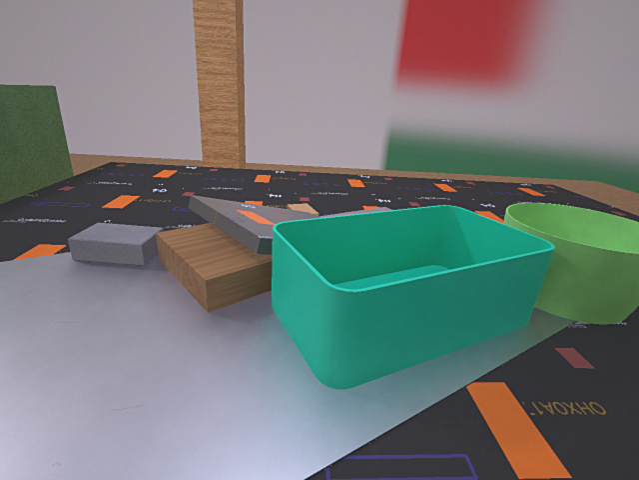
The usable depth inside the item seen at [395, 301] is 2.9 inches.
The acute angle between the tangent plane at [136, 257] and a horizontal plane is 90°.
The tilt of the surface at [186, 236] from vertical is 90°.
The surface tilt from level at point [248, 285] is 90°.
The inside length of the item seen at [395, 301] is 8.4 inches.
